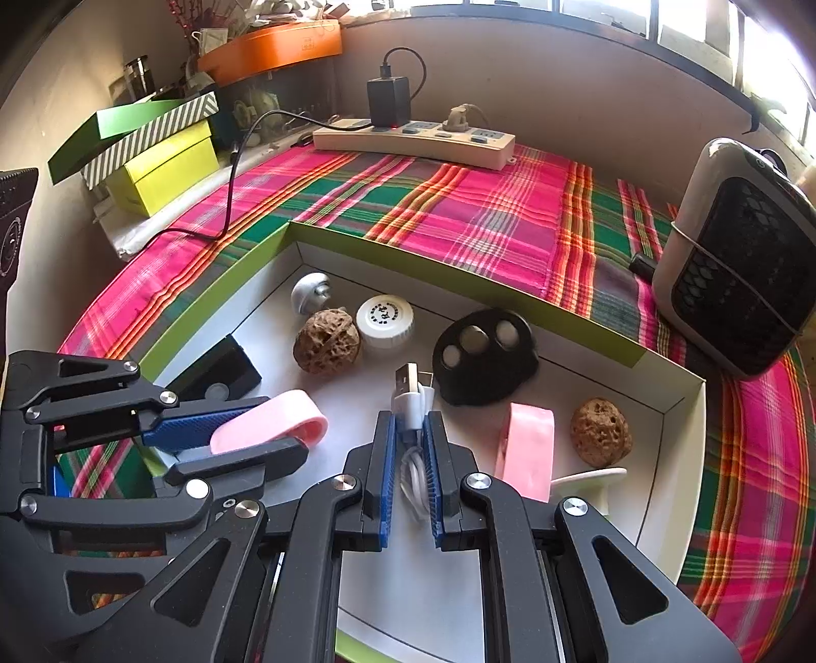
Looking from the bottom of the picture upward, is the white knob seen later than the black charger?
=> No
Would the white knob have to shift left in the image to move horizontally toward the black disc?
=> No
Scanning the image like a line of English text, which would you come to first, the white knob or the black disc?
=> The white knob
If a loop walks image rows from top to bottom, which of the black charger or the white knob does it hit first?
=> The black charger
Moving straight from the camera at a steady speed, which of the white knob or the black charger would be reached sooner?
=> The white knob
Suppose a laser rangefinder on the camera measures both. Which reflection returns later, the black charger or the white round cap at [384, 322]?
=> The black charger
